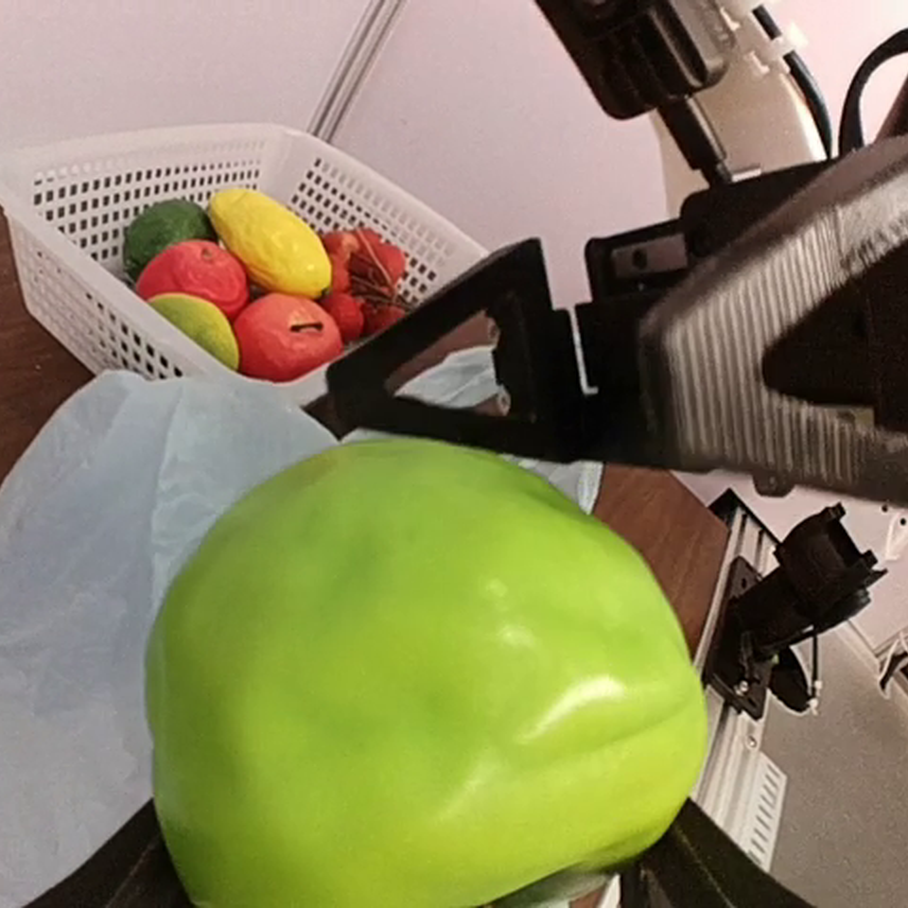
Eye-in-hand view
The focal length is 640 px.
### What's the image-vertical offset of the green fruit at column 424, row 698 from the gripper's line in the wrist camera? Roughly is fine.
Up 5 centimeters

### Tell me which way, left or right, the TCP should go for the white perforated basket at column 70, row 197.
Left

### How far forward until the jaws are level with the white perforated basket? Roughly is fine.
~34 centimeters

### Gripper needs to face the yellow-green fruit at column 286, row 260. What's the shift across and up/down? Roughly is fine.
Left 9 centimeters; up 5 centimeters

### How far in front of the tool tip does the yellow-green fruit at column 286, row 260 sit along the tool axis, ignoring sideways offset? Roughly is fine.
~36 centimeters

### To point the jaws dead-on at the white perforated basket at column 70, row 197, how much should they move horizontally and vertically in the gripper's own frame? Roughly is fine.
Left 24 centimeters; up 11 centimeters

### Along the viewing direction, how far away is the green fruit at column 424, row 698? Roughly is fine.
~5 centimeters

